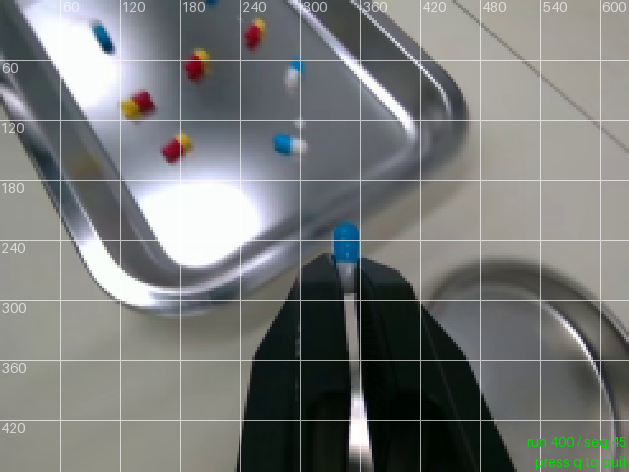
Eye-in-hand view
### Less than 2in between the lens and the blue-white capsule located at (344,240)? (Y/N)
N

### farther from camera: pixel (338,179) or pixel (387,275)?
pixel (338,179)

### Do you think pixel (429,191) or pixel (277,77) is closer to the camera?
pixel (429,191)

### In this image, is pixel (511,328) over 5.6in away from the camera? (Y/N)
Y

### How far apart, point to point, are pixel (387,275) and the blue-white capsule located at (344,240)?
around 0.8in

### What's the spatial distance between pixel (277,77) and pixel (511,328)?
around 7.8in

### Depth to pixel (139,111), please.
around 8.7in

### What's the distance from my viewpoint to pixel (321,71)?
around 9.6in

